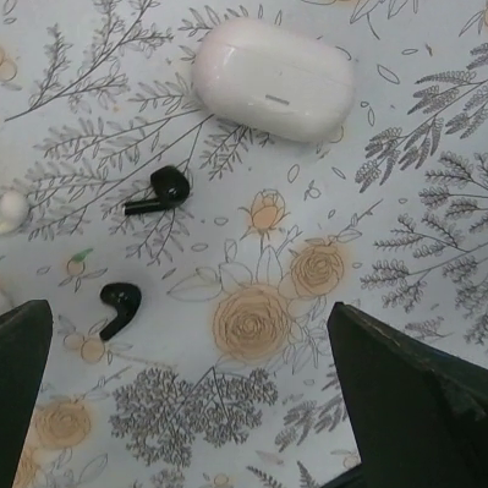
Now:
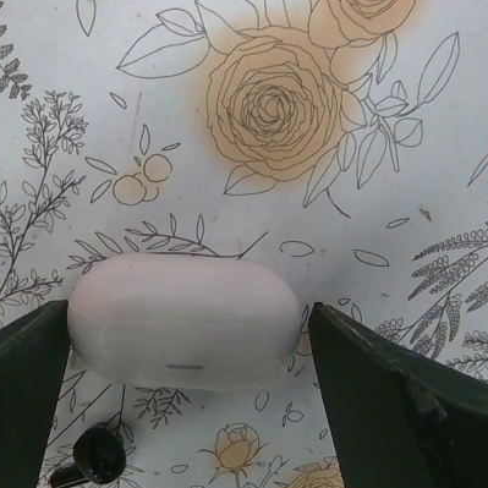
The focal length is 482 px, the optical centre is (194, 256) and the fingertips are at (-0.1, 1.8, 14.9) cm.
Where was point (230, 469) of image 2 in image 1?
[258, 229]
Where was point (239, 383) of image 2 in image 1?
[295, 138]
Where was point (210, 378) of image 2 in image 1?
[286, 119]
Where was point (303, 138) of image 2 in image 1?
out of view
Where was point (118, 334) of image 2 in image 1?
[238, 61]
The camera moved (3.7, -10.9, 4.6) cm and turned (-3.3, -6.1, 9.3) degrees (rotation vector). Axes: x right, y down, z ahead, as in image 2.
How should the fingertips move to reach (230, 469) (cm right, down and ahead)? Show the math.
In image 1: (258, 229)
Lens distortion: small
With the camera's turn undone = (258, 229) rotated by (3.3, 6.1, -9.3) degrees = (304, 186)
Shift in y = 186 - 469 = -283 px
Pixels from centre = 186 - 256 = -70 px
Depth = (focal length * move down - pixels from centre * move ahead) / shift = (482 * (-10.9) - (-70) * 4.6) / (-283) = (-5253.8 - (-322)) / (-283) = -4931.8 / (-283) = 17.4 cm
Right of the camera = (x - centre x) * depth / focal length = (230 - 194) * 17.4 / 482 = 1.3 cm
Down from the camera = (y - centre y) * depth / focal length = (469 - 256) * 17.4 / 482 = 7.7 cm
From the fingertips = (right, down, depth) - fingertips = (1.3, 7.7, 17.4) - (-0.1, 1.8, 14.9) = (1.4, 5.9, 2.5) cm
Between the fingers? no
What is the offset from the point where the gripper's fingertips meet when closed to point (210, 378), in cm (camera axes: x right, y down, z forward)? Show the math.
In image 1: (286, 119)
Lens distortion: small
With the camera's turn undone = (286, 119) rotated by (3.3, 6.1, -9.3) degrees = (316, 67)
Shift in y = 67 - 378 = -311 px
Pixels from centre = 67 - 256 = -189 px
Depth = (focal length * move down - pixels from centre * move ahead) / shift = (482 * (-10.9) - (-189) * 4.6) / (-311) = (-5253.8 - (-869.4)) / (-311) = -4384.4 / (-311) = 14.1 cm
Right of the camera = (x - centre x) * depth / focal length = (210 - 194) * 14.1 / 482 = 0.5 cm
Down from the camera = (y - centre y) * depth / focal length = (378 - 256) * 14.1 / 482 = 3.6 cm
From the fingertips = (right, down, depth) - fingertips = (0.5, 3.6, 14.1) - (-0.1, 1.8, 14.9) = (0.6, 1.8, -0.8) cm
Between the fingers? yes
